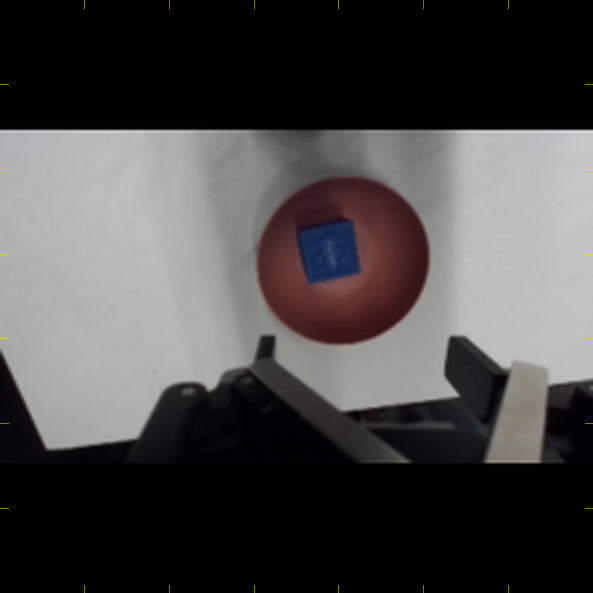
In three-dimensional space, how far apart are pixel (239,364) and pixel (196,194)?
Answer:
about 217 millimeters
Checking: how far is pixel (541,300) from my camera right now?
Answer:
about 396 millimeters
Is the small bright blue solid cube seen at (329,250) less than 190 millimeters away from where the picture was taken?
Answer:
no
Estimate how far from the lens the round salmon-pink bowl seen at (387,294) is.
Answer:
about 367 millimeters
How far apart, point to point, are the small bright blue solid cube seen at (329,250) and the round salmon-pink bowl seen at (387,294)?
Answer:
about 86 millimeters
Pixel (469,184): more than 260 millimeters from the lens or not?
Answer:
yes
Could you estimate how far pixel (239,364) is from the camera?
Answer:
about 424 millimeters
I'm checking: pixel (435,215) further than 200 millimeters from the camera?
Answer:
yes
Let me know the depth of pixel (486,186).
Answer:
about 355 millimeters
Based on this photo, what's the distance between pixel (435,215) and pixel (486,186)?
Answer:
about 60 millimeters
